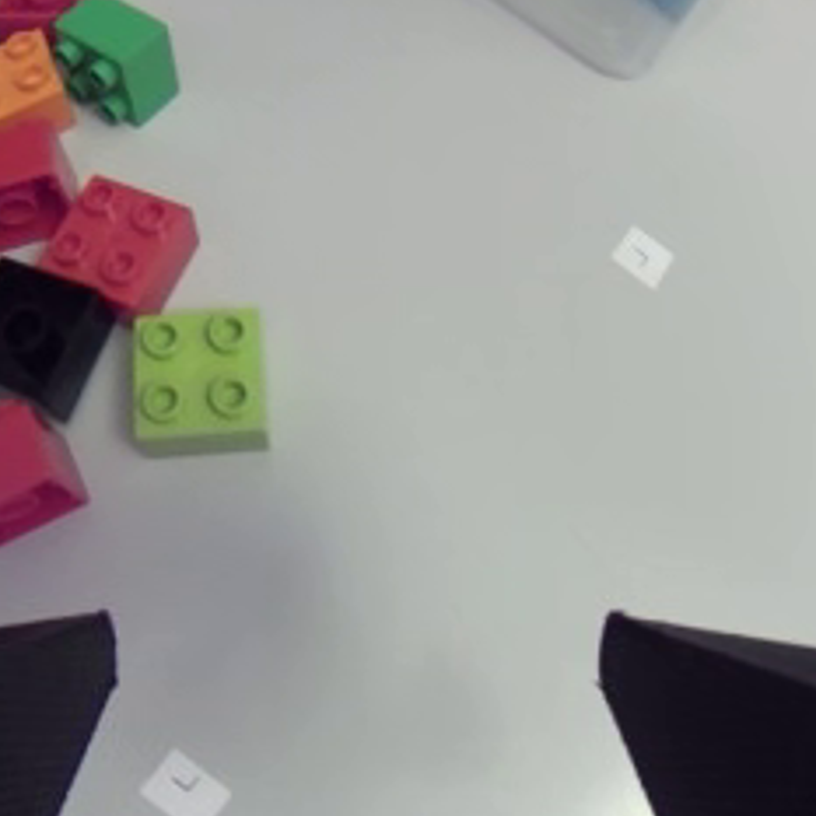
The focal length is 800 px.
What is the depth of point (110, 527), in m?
0.193
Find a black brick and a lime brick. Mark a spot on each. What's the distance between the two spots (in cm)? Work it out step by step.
Black brick: pixel (29, 337), depth ≈ 18.8 cm
Lime brick: pixel (197, 376), depth ≈ 18.6 cm
Gap in the image plane ≈ 4.6 cm
Depth gap = 18.8 - 18.6 = 0.2 cm
Straight-line distance = sqrt(gap in the image plane^2 + depth gap^2) = sqrt(4.6^2 + 0.2^2) = 4.6 cm
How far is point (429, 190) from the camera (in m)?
0.226
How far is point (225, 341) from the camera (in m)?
0.188
